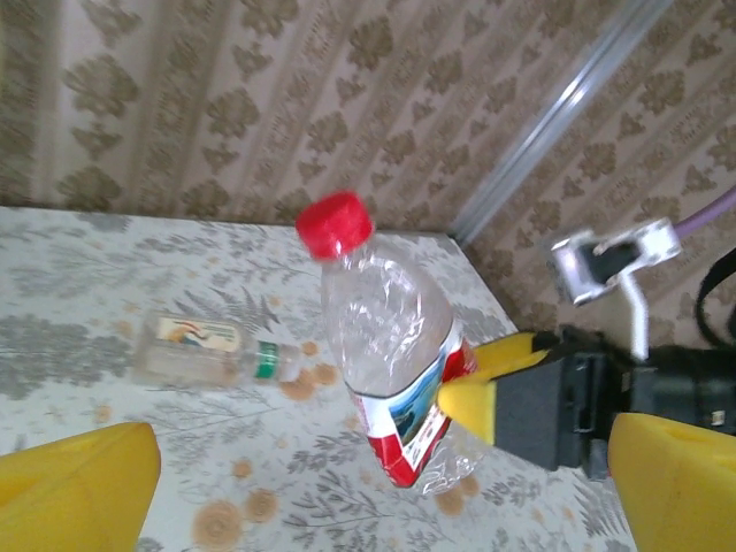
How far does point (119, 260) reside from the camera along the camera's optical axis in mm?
518

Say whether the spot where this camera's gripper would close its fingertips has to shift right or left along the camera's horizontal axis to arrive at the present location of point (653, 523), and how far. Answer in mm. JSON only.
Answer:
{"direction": "right", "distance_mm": 49}

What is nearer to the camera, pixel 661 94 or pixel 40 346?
pixel 40 346

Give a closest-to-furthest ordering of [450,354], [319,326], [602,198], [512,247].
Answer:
1. [450,354]
2. [319,326]
3. [602,198]
4. [512,247]

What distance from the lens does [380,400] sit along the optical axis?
211 millimetres

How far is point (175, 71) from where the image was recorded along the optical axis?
48.1 cm

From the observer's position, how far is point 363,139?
683mm

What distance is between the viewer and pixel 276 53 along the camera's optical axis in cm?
51.8

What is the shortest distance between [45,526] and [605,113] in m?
0.895

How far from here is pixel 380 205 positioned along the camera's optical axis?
0.824m

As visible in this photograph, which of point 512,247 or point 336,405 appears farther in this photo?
point 512,247

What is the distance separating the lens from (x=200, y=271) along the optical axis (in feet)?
1.856

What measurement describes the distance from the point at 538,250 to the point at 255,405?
0.629m

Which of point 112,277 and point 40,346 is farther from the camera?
point 112,277

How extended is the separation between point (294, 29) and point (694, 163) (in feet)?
2.007

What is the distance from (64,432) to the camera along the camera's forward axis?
37.5 cm

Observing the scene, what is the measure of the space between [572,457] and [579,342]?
0.061 m

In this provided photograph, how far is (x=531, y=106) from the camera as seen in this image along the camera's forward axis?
31.52 inches

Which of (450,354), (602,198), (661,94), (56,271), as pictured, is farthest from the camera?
(602,198)

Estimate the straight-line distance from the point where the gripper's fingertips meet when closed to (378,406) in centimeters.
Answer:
12.2

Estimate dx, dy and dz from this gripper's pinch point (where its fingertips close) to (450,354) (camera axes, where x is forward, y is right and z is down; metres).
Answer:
(0.149, 0.041, 0.008)

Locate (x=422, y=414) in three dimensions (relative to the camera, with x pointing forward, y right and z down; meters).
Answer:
(0.230, 0.026, 0.071)

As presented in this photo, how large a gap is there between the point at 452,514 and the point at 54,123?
60.5 centimetres

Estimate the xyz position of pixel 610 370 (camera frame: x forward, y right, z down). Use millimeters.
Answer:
(227, 122, 48)

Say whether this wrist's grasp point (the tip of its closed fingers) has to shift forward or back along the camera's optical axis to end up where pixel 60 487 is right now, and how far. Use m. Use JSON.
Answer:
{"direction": "back", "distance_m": 0.025}

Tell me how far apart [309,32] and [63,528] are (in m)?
0.552

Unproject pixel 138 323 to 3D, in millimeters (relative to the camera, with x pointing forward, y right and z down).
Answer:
(476, -249, 50)
